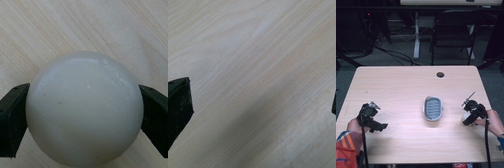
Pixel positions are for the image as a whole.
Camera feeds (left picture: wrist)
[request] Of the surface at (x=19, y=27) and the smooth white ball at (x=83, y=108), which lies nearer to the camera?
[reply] The smooth white ball at (x=83, y=108)
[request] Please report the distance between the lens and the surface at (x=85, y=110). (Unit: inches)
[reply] 2.9 in
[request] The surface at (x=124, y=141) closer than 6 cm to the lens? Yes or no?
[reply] No
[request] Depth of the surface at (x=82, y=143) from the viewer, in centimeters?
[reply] 7.7 cm
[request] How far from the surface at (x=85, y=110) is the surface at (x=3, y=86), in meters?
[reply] 0.069 m
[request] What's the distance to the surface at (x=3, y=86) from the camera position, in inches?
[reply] 4.2 in
